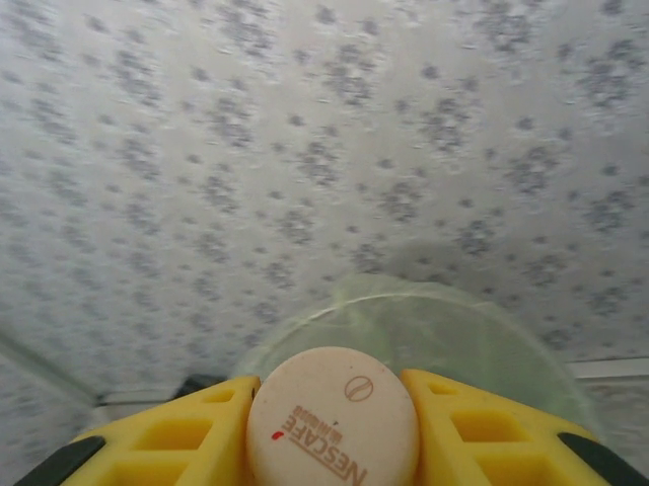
Input: the depth at the spot at (549,437)? In centimeters, please. Use a full sentence.
Output: The spot at (549,437) appears at a camera distance of 6.1 centimeters.
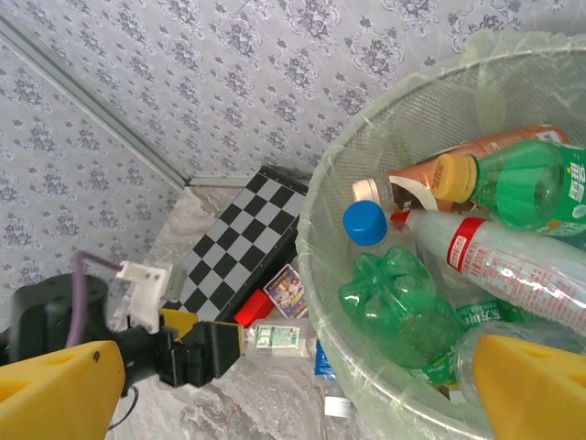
Input: the depth at the spot at (443,115)? In centimeters, please. Use a full sentence.
Output: The spot at (443,115) appears at a camera distance of 30.6 centimeters.
